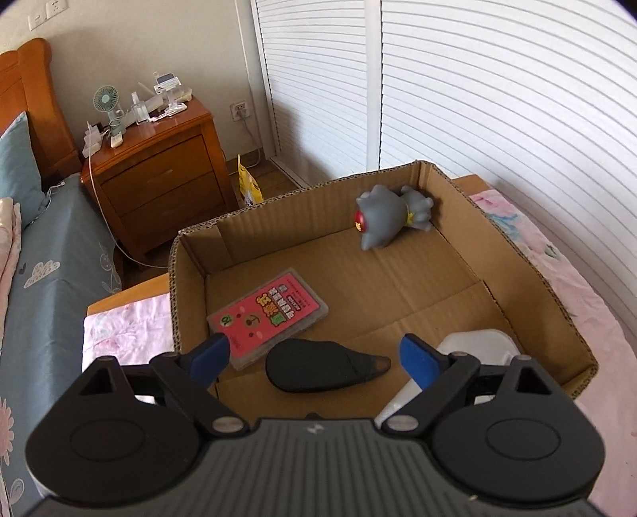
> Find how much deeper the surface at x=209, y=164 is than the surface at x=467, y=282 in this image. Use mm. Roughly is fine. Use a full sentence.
The additional distance from the camera to the surface at x=209, y=164, beyond the surface at x=467, y=282, is 680 millimeters.
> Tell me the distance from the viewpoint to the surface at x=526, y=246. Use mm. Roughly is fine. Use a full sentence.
The z-distance from the camera to the surface at x=526, y=246 is 274 millimeters.
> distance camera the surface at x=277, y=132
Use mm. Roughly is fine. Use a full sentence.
Looking through the camera, the surface at x=277, y=132 is about 1291 millimeters away.
